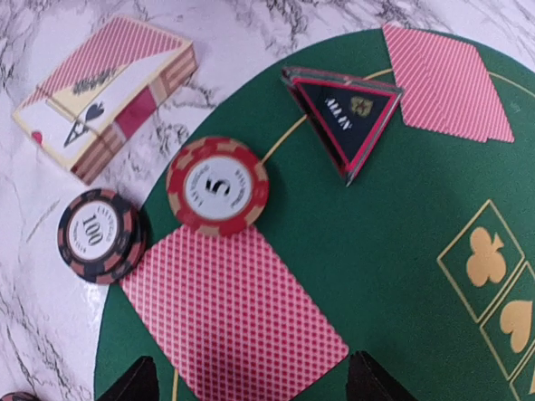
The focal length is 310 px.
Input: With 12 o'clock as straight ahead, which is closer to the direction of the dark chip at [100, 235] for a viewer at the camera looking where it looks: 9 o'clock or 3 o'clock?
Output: 9 o'clock.
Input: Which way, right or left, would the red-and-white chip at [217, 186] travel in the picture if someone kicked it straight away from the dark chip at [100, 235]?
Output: Right.
